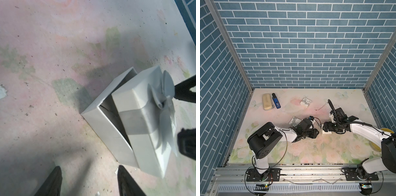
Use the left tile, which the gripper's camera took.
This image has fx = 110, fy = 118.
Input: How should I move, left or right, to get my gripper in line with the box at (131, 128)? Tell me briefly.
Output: The box at (131, 128)? right.
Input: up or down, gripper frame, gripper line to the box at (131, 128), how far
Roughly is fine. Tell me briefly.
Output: Just 3 centimeters up.
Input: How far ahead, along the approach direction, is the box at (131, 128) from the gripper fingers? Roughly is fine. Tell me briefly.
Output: The box at (131, 128): 1 centimeter.
